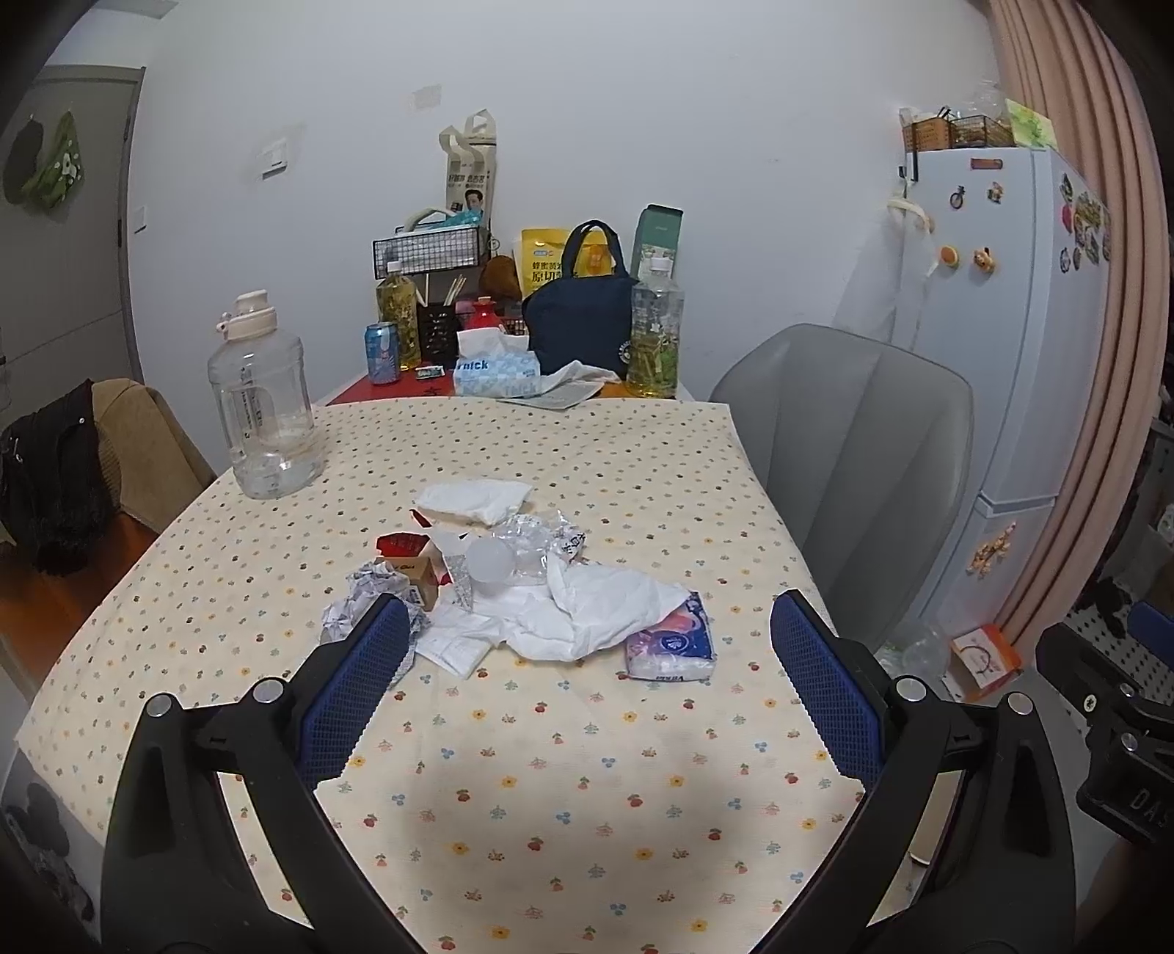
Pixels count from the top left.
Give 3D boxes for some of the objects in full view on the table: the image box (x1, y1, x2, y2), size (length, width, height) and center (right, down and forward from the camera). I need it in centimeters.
- blue pink tissue pack: [625, 592, 715, 682], [6.2, 5.7, 2.0], [5.4, 10.7, 28.2] cm

